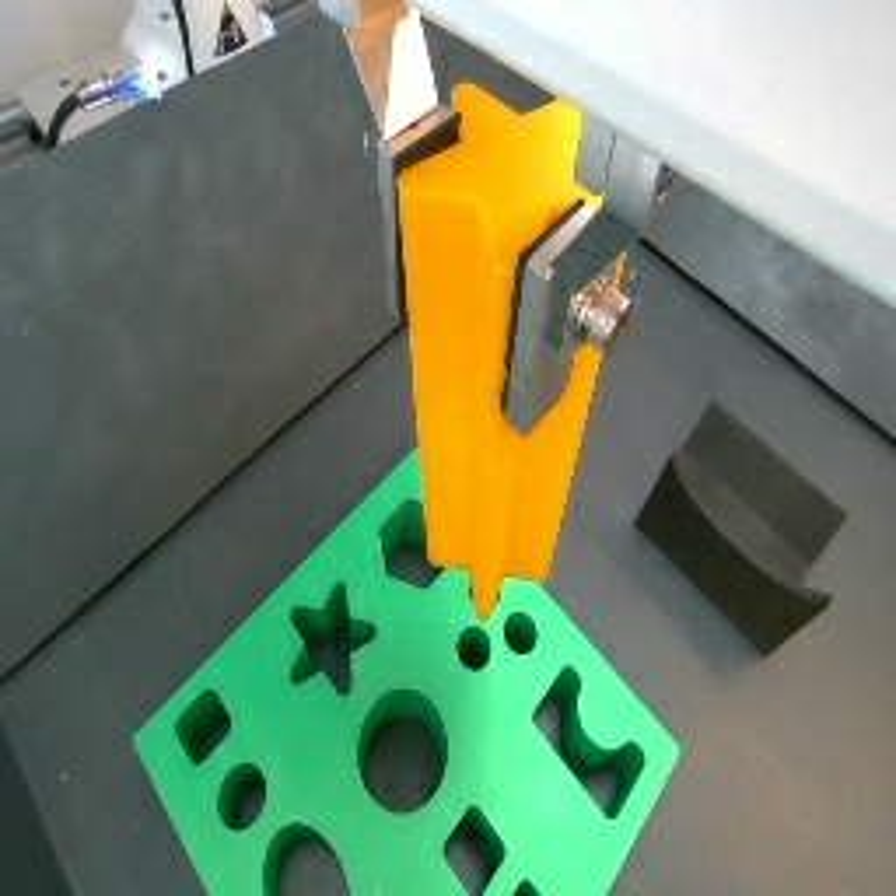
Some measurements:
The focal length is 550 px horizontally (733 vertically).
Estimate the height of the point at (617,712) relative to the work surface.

roughly 1.9 inches

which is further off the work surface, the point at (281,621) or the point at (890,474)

the point at (281,621)

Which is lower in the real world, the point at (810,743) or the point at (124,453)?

the point at (810,743)

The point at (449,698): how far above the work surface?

roughly 1.9 inches

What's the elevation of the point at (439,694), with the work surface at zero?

roughly 1.9 inches

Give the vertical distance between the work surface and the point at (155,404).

roughly 2.2 inches

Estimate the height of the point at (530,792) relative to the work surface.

roughly 2.0 inches

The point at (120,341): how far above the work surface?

roughly 3.4 inches

